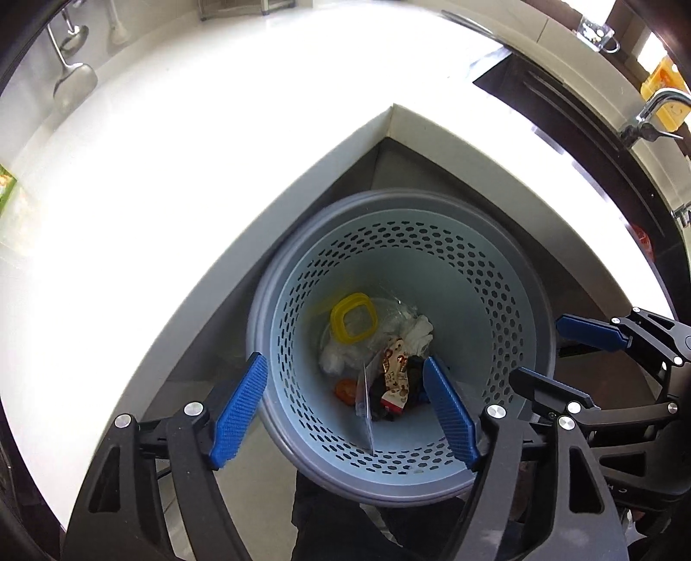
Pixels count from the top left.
**How much farther than the white worktop at pixel (181,181) is the spot at (520,357) from the camera? Report lengths in cm. Number only.**
8.9

**How much farther than the spot at (427,444) is the spot at (334,361) from the camera? Report lengths in cm. Number only.**
15.6

**How much farther than the spot at (509,174) is the spot at (343,237) from the camera? Report lengths in cm. Number only.**
8.5

